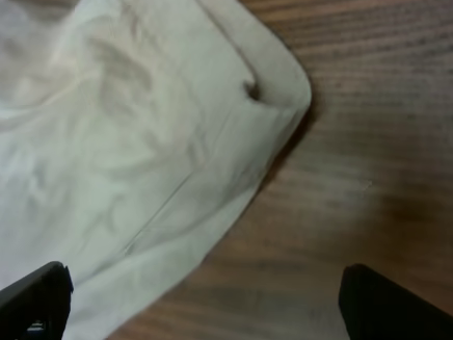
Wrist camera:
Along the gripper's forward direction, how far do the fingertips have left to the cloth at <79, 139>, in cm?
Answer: About 10.5 cm along the axis.
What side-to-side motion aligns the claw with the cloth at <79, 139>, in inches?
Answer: 2.8 in to the left.
